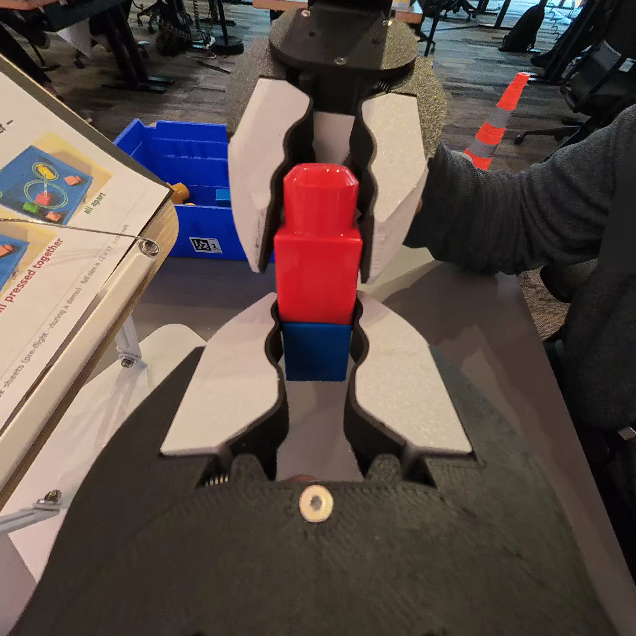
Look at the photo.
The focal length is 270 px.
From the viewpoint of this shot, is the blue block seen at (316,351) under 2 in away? No.
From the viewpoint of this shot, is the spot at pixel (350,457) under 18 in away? Yes.
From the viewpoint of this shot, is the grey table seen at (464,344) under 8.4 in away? No.
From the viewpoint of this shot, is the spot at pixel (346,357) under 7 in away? Yes.
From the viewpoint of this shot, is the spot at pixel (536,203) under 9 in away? No.
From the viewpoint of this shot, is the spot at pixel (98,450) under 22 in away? Yes.
